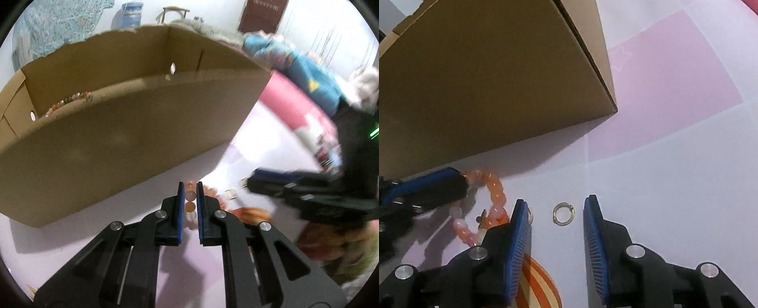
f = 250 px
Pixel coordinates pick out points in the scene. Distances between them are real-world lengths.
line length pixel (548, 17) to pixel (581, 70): 3 cm
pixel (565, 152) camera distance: 16 cm
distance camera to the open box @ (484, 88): 13 cm
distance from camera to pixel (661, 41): 15 cm
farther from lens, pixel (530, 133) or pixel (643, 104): Pixel (530, 133)
